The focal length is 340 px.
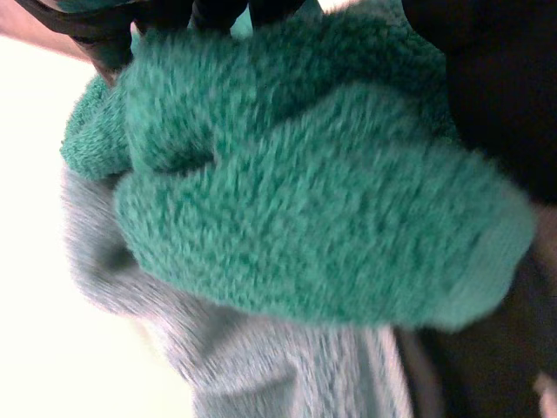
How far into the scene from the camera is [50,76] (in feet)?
1.437

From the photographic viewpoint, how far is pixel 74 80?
1.474 feet

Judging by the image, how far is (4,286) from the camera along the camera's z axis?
334 millimetres

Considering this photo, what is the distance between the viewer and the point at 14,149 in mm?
393

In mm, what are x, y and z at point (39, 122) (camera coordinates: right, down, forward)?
(-294, -110, 415)

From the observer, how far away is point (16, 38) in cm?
45.6

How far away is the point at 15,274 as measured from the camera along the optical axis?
34.2 cm

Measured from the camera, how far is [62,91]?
43.7 cm

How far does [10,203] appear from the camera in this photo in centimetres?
36.8

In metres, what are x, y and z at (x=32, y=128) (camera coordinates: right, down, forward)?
(-0.298, -0.101, 0.409)

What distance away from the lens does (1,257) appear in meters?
0.344
